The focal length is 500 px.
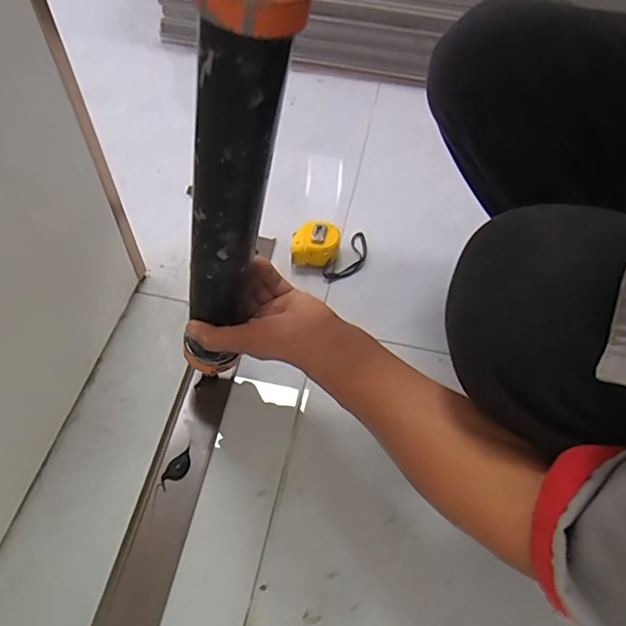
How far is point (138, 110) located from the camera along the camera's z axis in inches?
35.96

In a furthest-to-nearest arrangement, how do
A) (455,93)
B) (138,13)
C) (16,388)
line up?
(138,13) > (16,388) > (455,93)

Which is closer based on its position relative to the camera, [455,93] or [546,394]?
[546,394]

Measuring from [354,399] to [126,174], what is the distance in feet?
2.012

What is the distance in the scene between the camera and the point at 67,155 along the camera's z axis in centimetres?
49.5

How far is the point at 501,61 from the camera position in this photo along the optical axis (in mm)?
444

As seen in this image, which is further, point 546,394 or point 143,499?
point 143,499

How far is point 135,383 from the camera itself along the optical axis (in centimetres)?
59.2

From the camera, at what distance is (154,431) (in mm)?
563

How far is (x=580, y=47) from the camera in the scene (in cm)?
42.0

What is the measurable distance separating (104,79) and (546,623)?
1054 millimetres

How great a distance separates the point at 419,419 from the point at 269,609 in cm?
25.1

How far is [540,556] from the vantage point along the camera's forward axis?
26.3 centimetres

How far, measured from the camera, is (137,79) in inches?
38.57

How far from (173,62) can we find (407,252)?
700 mm

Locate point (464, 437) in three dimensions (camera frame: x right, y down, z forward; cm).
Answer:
(10.2, 8.4, 33.6)

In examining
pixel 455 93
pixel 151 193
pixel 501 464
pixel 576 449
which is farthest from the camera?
pixel 151 193

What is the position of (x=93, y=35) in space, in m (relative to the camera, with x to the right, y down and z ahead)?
(-0.464, -0.587, 1.060)

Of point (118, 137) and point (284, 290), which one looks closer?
point (284, 290)

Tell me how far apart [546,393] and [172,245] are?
57.2 centimetres

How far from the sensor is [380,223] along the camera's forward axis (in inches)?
30.09

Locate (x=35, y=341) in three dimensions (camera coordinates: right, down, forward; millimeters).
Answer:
(-295, 31, 530)

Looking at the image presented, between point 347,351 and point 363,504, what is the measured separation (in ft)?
0.651
